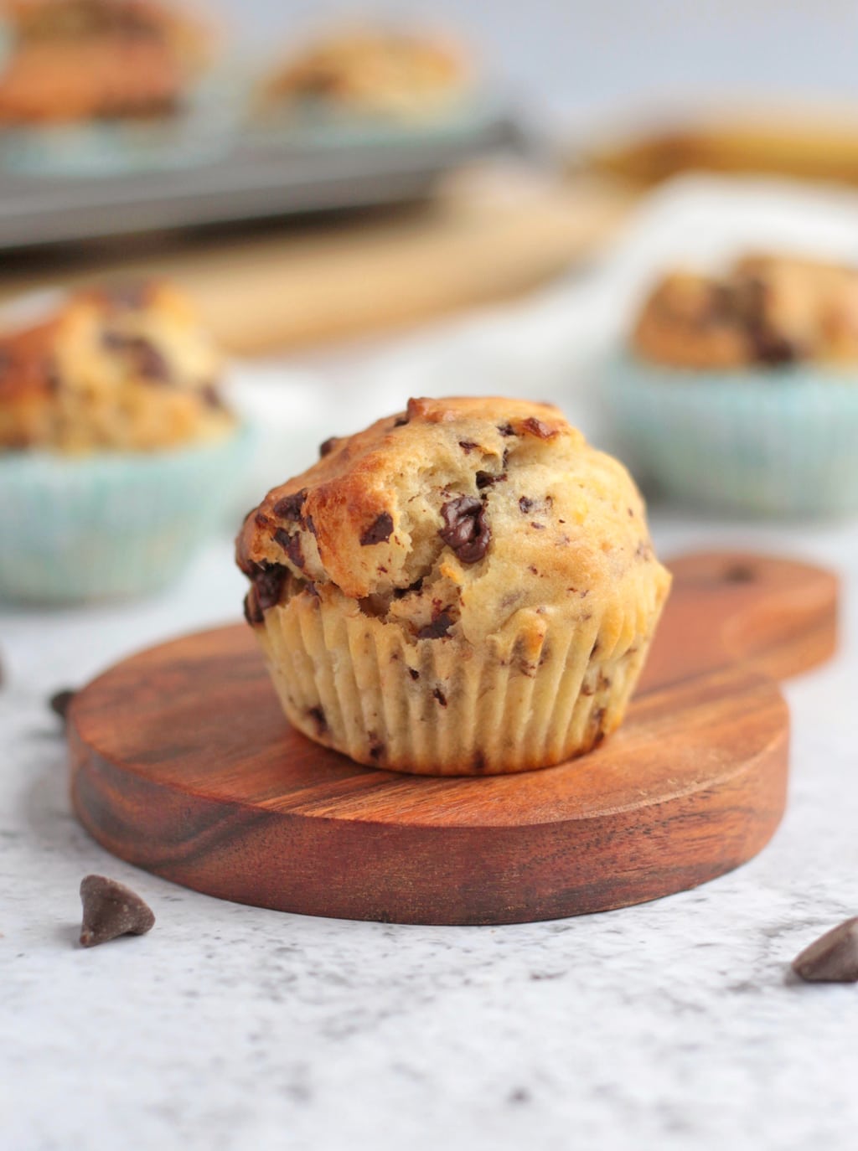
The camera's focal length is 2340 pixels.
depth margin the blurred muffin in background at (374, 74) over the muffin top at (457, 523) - 467mm.
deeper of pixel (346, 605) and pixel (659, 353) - Pixel (659, 353).
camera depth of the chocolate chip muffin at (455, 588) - 353mm.
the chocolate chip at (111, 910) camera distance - 342mm.
